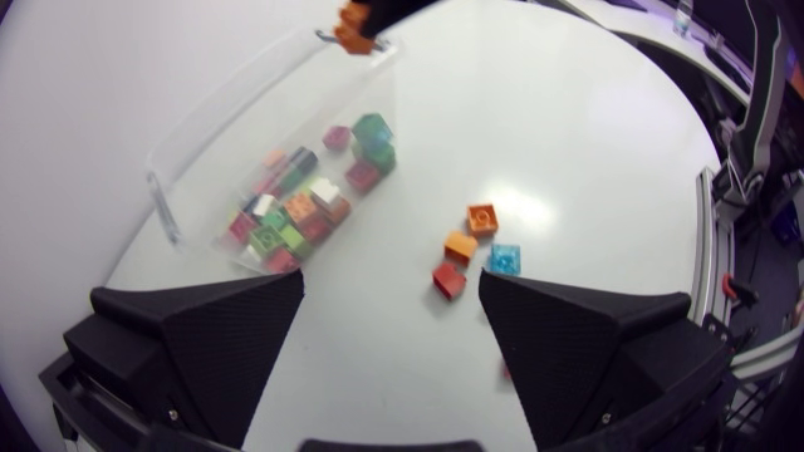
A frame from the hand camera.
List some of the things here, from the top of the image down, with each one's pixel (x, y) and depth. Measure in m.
green toy block: [369, 131]; 0.298 m
green toy block: [383, 158]; 0.356 m
clear plastic bin: [275, 161]; 0.200 m
red toy block: [362, 175]; 0.336 m
green toy block: [293, 177]; 0.239 m
white toy block: [327, 195]; 0.299 m
white toy block: [265, 204]; 0.227 m
orange toy block: [343, 207]; 0.342 m
orange toy block: [300, 209]; 0.273 m
green toy block: [277, 219]; 0.252 m
orange toy block: [481, 220]; 0.317 m
red toy block: [317, 229]; 0.319 m
red toy block: [240, 229]; 0.216 m
green toy block: [293, 239]; 0.290 m
green toy block: [264, 240]; 0.253 m
orange toy block: [460, 247]; 0.285 m
blue translucent toy block: [504, 259]; 0.280 m
red toy block: [280, 261]; 0.293 m
red toy block: [446, 278]; 0.271 m

